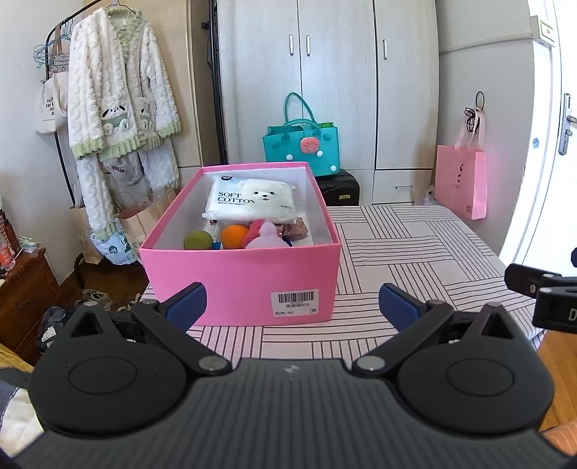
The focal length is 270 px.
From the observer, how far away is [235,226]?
1.288 ft

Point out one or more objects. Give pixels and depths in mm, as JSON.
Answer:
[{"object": "pink box", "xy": [239, 277], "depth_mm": 252}, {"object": "green ball", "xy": [197, 239], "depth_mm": 376}, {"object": "striped cloth", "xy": [403, 260], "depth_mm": 395}, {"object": "orange ball", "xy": [234, 236], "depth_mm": 384}, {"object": "pale purple plush", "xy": [268, 236], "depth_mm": 350}]

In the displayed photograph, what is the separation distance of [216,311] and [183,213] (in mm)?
169

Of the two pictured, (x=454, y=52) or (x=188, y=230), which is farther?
(x=454, y=52)

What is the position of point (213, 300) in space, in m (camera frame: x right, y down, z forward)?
(-0.080, 0.081, 0.266)

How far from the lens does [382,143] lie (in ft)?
3.92

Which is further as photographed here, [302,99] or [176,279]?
[302,99]

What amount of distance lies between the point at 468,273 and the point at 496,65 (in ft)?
2.79

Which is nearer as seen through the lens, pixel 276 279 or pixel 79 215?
pixel 276 279

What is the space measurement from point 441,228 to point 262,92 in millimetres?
924

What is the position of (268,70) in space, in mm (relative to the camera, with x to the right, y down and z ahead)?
(-94, -654, 1021)

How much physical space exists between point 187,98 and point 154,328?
1.33 m

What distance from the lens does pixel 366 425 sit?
40 mm

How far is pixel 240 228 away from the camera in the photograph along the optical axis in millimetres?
391

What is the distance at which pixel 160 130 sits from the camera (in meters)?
1.05

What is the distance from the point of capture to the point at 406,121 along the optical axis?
3.757ft

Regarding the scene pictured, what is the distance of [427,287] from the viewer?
336 millimetres

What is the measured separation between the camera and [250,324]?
0.29 metres
